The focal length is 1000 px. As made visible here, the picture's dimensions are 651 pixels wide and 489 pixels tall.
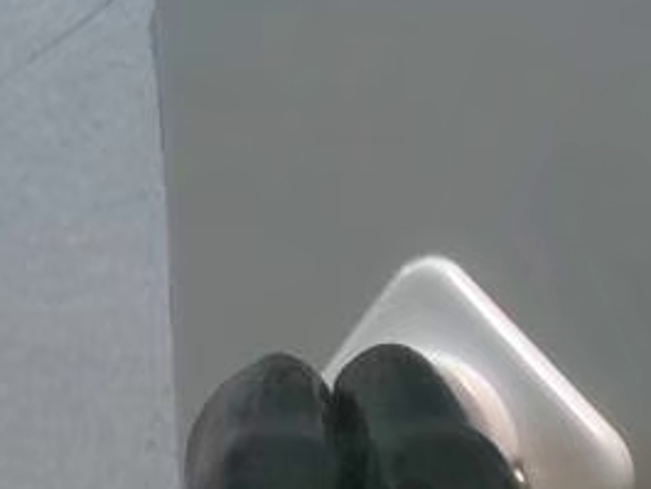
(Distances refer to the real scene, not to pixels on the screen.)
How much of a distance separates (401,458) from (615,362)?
52mm

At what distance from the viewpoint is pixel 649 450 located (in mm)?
113

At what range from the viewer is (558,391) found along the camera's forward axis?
115 millimetres

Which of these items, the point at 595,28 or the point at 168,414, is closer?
the point at 595,28

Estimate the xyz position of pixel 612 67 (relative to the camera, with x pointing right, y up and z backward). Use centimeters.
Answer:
(3.3, 2.0, -11.9)

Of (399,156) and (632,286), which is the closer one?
(632,286)

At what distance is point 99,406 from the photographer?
0.189m

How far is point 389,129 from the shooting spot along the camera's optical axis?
0.466ft

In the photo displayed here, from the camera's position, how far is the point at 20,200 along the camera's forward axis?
211mm

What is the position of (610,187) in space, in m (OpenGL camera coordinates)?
(0.033, 0.006, -0.118)

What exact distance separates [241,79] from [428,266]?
0.180 feet

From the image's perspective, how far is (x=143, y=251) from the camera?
183 millimetres

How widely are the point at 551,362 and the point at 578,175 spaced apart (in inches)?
0.89

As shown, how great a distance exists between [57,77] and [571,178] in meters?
0.120

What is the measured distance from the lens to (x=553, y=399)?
0.378ft

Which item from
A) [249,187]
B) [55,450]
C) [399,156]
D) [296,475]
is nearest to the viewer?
[296,475]

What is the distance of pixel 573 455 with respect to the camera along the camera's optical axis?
0.114 metres

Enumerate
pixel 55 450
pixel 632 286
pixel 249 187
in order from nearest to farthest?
pixel 632 286, pixel 249 187, pixel 55 450

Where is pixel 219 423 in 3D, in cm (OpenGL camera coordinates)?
(-0.9, -1.5, -8.1)

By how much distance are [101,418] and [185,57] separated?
0.227 ft

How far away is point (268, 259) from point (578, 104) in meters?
0.057

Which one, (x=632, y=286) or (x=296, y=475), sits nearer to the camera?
(x=296, y=475)

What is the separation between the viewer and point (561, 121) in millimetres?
123
